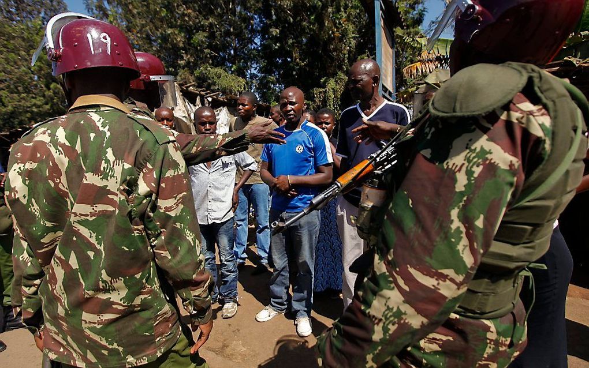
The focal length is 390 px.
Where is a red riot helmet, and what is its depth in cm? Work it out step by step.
Location: (85, 45)
Opposite edges: (44, 37), (134, 54)
Apparent span = sqrt((134 - 44)^2 + (54 - 37)^2) = 92 px
Actual span: about 27.1 cm
Distance = focal length * actual span / apparent span = 390 * 27.1 / 92 = 114.9 cm
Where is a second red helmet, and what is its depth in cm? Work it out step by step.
Location: (147, 69)
Opposite edges: (138, 89), (153, 55)
Apparent span = sqrt((153 - 138)^2 + (89 - 55)^2) = 37 px
Actual span: about 16.9 cm
Distance = focal length * actual span / apparent span = 390 * 16.9 / 37 = 178.1 cm
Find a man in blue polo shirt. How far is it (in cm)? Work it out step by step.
Location: (289, 200)
Opposite edges: (296, 331), (298, 89)
Apparent span = sqrt((298 - 296)^2 + (331 - 89)^2) = 242 px
Actual span: about 148.0 cm
Distance = focal length * actual span / apparent span = 390 * 148.0 / 242 = 238.5 cm
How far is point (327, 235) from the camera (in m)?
2.874
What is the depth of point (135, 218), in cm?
115.1
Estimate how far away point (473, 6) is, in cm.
87.7
